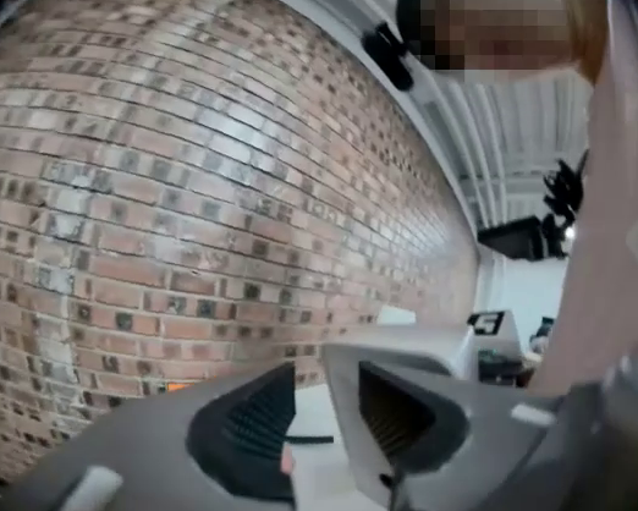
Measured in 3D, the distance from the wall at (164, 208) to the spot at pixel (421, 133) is 1545mm.
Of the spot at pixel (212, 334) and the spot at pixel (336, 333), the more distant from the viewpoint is the spot at pixel (336, 333).
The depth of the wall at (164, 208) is 350mm.
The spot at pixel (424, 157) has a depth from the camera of 1157mm.
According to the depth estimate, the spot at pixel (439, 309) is 1504mm from the camera.
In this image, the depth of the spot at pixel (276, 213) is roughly 526mm.
